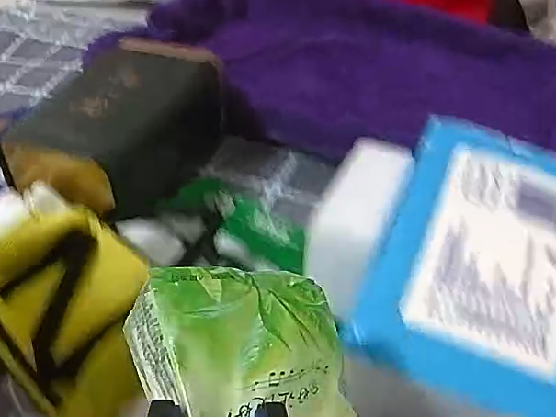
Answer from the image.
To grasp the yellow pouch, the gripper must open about 2.9in.
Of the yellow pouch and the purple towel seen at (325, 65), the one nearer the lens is the yellow pouch.
